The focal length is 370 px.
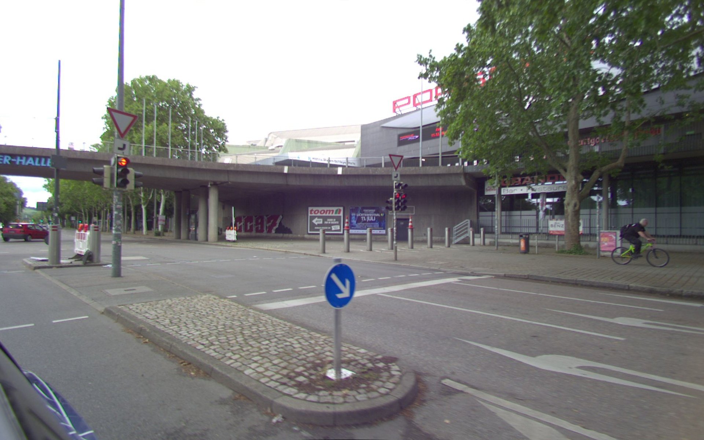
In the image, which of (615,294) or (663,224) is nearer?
(615,294)

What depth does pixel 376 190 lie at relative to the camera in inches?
1383

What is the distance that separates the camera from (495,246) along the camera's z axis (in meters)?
25.7

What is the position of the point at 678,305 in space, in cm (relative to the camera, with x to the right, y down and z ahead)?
(655, 167, 721)

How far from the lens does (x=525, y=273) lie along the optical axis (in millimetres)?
11777

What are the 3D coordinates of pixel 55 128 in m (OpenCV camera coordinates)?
(-11.56, -3.47, 14.55)

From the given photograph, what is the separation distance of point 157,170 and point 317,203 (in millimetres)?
14504

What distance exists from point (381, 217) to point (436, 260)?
1866 centimetres

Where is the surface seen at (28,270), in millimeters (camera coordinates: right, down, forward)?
(-10263, 1605, 11812)

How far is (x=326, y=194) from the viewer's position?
1446 inches

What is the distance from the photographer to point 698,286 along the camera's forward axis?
8984 mm

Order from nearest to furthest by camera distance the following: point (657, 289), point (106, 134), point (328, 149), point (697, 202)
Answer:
point (657, 289) → point (697, 202) → point (106, 134) → point (328, 149)

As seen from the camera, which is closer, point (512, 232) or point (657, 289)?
point (657, 289)

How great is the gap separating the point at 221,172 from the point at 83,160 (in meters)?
9.95

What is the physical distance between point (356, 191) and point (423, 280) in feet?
84.9

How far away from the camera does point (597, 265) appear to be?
13.5m

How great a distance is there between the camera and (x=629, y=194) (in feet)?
83.3

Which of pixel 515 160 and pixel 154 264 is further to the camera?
pixel 515 160

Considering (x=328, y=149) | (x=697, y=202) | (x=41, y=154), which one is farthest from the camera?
(x=328, y=149)

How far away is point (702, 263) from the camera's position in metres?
14.2

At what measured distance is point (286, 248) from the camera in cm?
2477

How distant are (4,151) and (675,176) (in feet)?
149

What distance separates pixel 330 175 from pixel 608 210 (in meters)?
20.6
